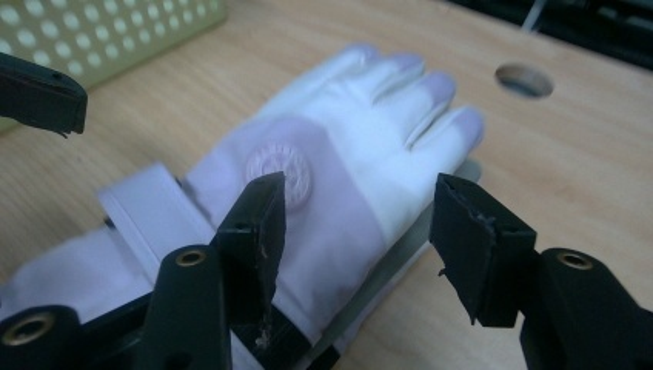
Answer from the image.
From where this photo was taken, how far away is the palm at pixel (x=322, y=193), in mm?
127mm

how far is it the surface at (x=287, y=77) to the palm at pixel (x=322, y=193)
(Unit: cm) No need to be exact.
19cm

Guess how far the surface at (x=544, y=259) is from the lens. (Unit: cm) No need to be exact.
7cm

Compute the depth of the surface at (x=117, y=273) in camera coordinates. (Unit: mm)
102mm

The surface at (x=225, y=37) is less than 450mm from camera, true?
yes

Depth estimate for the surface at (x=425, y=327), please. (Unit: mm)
172mm

